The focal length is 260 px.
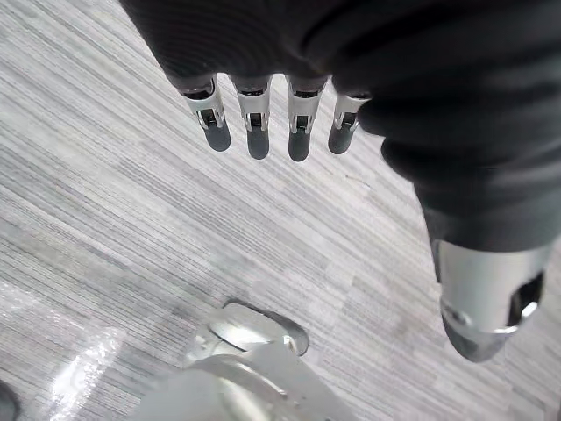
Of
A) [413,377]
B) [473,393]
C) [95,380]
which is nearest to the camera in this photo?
[95,380]

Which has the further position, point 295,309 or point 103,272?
point 295,309

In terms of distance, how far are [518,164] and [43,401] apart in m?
0.68

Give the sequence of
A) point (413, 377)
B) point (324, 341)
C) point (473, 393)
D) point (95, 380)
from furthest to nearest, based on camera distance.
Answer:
point (473, 393) → point (413, 377) → point (324, 341) → point (95, 380)

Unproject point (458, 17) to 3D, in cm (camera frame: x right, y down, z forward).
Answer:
(2.8, -3.3, 4.5)

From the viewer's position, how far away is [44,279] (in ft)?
1.52

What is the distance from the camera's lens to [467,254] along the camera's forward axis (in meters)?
0.08

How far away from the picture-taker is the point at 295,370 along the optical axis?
12.77 inches

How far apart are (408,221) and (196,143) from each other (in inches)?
23.40

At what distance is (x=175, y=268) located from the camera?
534 millimetres

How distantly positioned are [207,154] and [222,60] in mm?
537

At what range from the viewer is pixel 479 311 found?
9.4cm

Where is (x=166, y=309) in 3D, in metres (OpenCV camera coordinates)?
(-0.238, 0.173, 0.519)

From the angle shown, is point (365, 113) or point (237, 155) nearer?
point (365, 113)

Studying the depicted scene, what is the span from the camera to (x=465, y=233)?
0.257ft

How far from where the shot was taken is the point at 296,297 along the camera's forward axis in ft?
2.01

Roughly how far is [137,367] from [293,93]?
1.866 ft

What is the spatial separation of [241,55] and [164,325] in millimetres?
553

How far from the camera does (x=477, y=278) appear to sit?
0.281 feet

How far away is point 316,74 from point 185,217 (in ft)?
1.70

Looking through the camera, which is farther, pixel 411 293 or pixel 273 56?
pixel 411 293

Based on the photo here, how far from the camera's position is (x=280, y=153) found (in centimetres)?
65.0

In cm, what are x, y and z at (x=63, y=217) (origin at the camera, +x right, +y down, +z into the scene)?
(-40.4, -0.4, 48.2)
